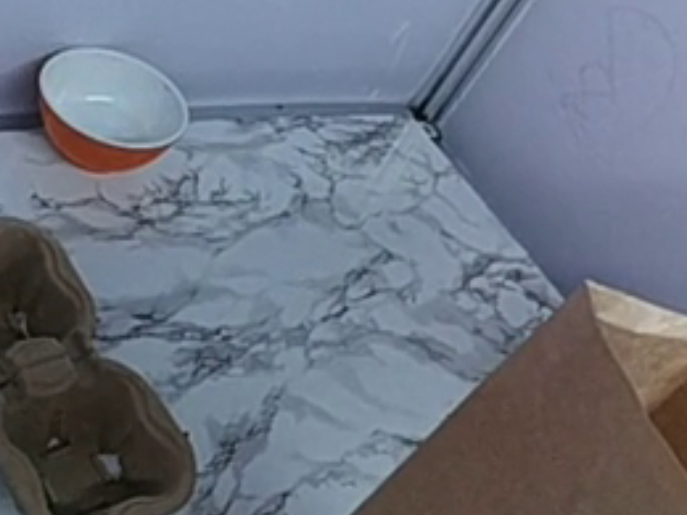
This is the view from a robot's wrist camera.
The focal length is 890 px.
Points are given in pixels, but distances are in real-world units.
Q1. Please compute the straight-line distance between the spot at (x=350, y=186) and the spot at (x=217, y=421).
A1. Roughly 31.6 centimetres.

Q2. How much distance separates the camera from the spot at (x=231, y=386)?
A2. Roughly 58.3 centimetres.

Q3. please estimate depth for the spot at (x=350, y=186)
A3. Roughly 81.1 centimetres.

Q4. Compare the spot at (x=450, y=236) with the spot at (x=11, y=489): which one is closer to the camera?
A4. The spot at (x=11, y=489).

